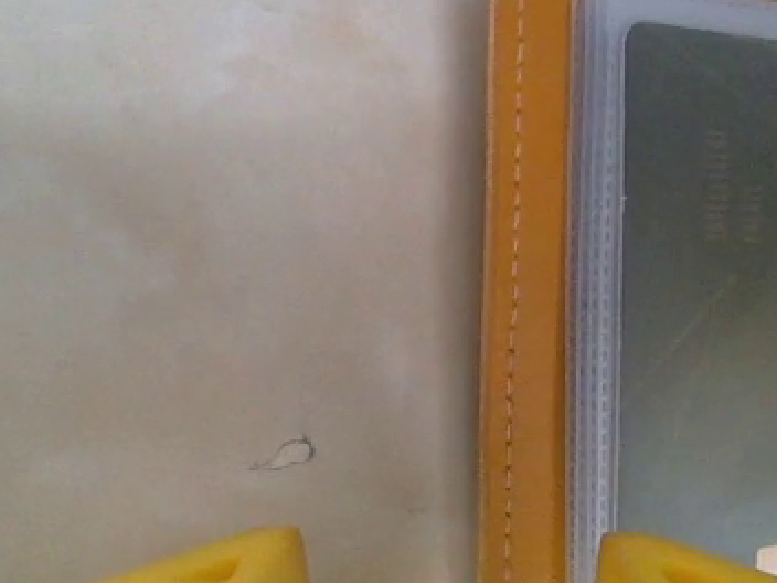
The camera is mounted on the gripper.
Would moving the gripper left in the camera's view bring it closer to the grey credit card at (758, 294)?
=> No
If the grey credit card at (758, 294) were slid sideways to the nearer side edge of the photo, which edge would it reach, left or right?
=> Right
Looking at a transparency of this image from its reverse side, is the card holder at (515, 383) to the left or right?
=> Left
